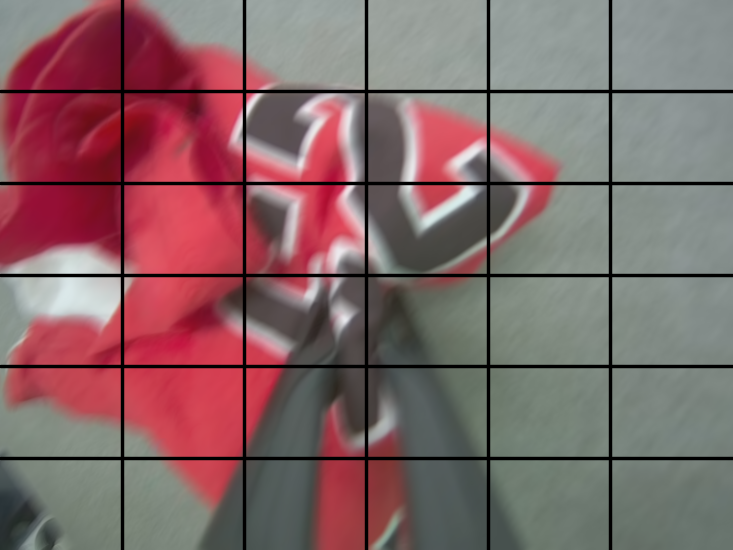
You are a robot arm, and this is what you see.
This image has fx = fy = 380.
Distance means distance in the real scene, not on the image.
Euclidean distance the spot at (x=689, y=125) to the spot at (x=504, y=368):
13 cm.
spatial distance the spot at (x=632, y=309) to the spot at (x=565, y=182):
6 cm.
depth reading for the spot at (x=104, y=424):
17 cm.
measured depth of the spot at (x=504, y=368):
14 cm.
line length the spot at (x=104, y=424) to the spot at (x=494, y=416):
17 cm.
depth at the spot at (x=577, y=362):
14 cm.
